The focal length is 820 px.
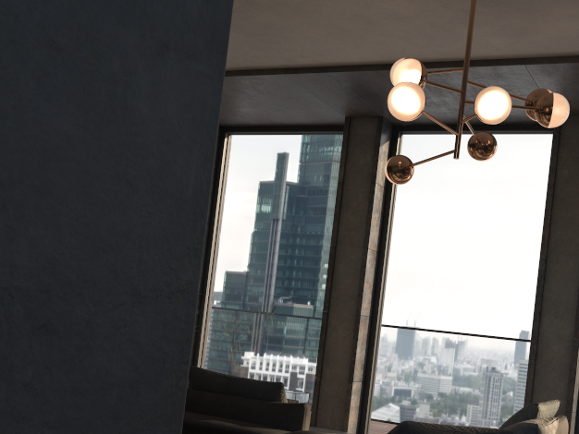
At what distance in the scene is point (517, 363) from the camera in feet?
22.2

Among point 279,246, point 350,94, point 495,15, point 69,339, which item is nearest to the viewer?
point 69,339

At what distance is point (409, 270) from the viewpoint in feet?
24.3

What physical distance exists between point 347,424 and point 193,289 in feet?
21.5

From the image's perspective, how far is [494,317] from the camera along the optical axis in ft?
22.8

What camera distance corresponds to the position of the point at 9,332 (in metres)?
0.62

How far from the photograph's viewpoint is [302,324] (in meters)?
7.81

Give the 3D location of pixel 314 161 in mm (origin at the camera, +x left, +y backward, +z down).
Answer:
(-243, -8080, -538)

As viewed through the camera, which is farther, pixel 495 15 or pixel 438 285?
pixel 438 285

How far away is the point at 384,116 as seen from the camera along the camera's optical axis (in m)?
7.48

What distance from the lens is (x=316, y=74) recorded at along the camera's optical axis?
258 inches

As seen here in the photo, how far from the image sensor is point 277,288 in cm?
802

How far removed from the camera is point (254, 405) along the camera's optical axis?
11.4ft

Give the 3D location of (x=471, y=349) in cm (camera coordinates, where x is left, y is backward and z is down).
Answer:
(-159, -698, 115)

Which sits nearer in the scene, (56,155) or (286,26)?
(56,155)

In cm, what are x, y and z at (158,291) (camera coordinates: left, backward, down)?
(12, -77, 7)

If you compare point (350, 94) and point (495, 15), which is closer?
point (495, 15)

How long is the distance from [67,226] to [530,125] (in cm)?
683

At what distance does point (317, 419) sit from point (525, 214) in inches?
102

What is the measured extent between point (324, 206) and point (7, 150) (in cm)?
734

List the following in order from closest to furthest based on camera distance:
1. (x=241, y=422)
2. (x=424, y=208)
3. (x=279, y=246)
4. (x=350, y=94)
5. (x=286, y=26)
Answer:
(x=241, y=422), (x=286, y=26), (x=350, y=94), (x=424, y=208), (x=279, y=246)

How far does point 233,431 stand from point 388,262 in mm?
4431

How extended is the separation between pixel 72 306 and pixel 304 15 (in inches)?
199
